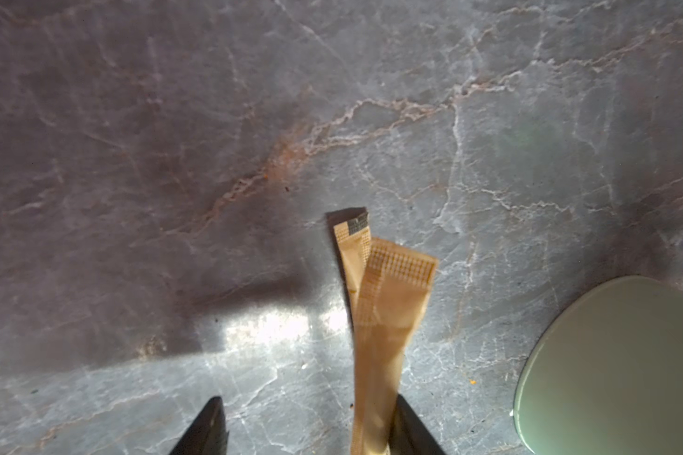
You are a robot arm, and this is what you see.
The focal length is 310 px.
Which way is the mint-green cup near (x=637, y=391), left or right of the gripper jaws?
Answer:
Right
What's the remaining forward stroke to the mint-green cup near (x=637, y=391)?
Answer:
0.7 inches
